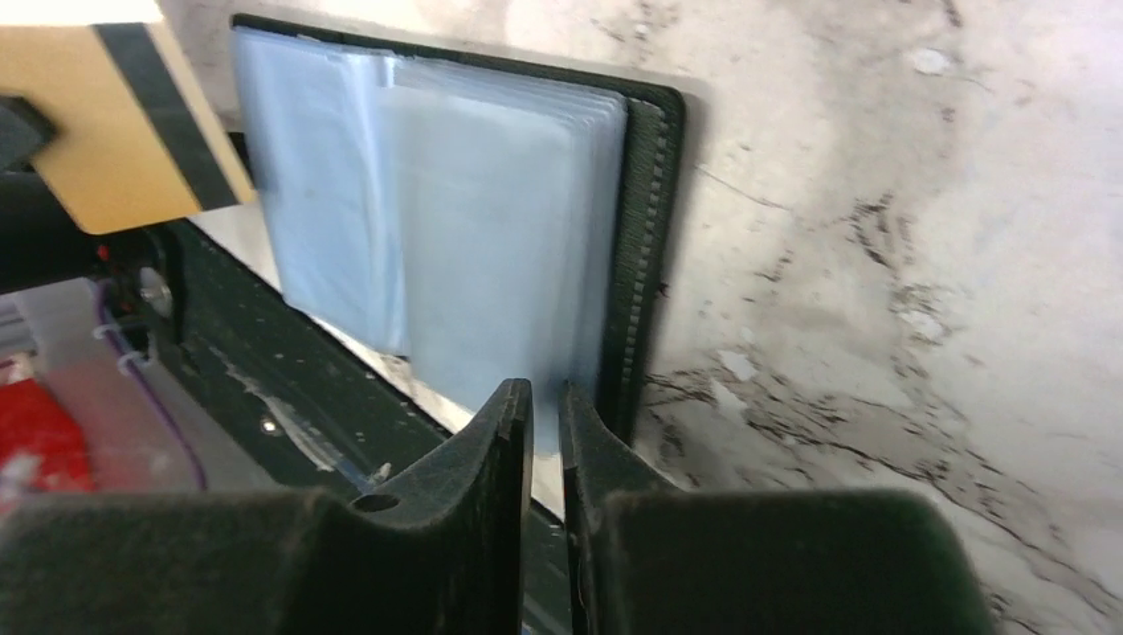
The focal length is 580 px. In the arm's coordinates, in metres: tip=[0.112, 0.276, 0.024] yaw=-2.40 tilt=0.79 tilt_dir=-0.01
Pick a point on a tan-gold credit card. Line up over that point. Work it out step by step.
Tan-gold credit card: at (138, 166)
Going straight down, the gripper lands at: (548, 390)
Error right in the image ≈ -0.126 m
Error up in the image ≈ 0.056 m
Image right, in the arm's axes = (cos(yaw), sin(yaw)) = (cos(-2.40), sin(-2.40)) = (-0.737, -0.675)
Image up, in the arm's axes = (-sin(yaw), cos(yaw)) = (0.675, -0.737)
Move = error right · image right + error up · image up = -0.126 · (-0.737, -0.675) + 0.056 · (0.675, -0.737) = (0.131, 0.044) m
New position = tip + move = (0.112, 0.276) + (0.131, 0.044) = (0.243, 0.320) m
Length of the move = √(0.131² + 0.044²) = 0.138 m
Lined up to begin with (within 0.02 m)? 0.138 ≥ 0.02, so no
